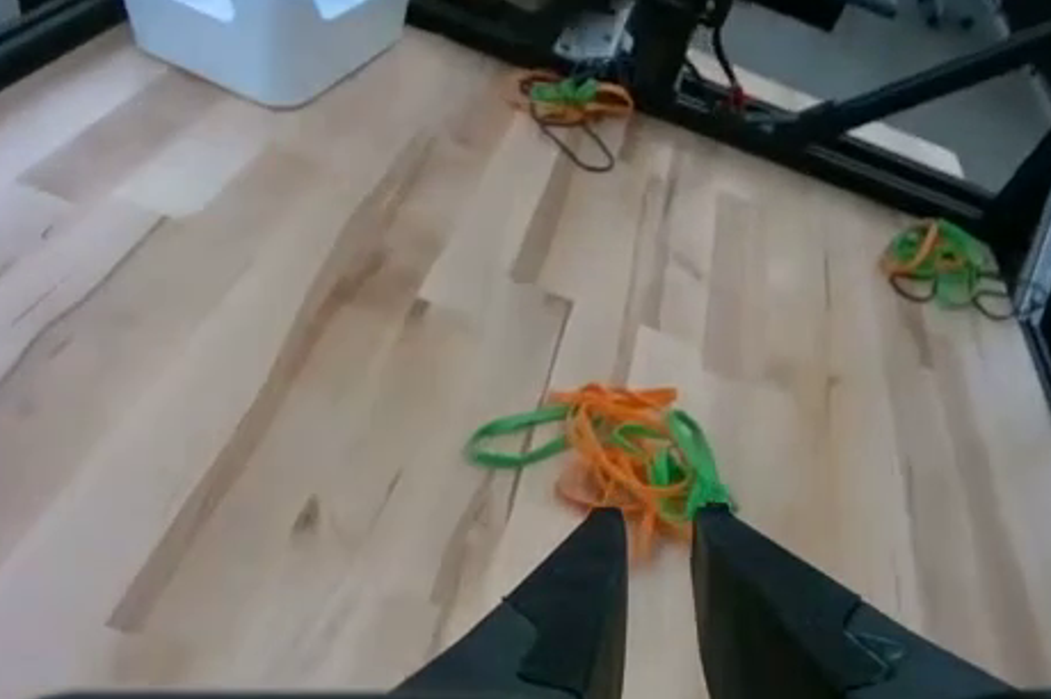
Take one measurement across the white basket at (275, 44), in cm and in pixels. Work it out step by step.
True span ≈ 16.3 cm
Edge pixels: (142, 49), (382, 49)
Apparent span = 382 - 142 = 240 px
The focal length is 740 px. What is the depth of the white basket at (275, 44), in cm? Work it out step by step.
Depth = focal length × true span / apparent span = 740 × 16.3 / 240 = 50.3 cm
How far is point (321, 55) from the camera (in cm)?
50.0
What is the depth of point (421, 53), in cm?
60.8
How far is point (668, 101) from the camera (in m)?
0.652
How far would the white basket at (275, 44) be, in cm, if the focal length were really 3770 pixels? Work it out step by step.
Depth = focal length × true span / apparent span = 3770 × 16.3 / 240 = 256.0 cm
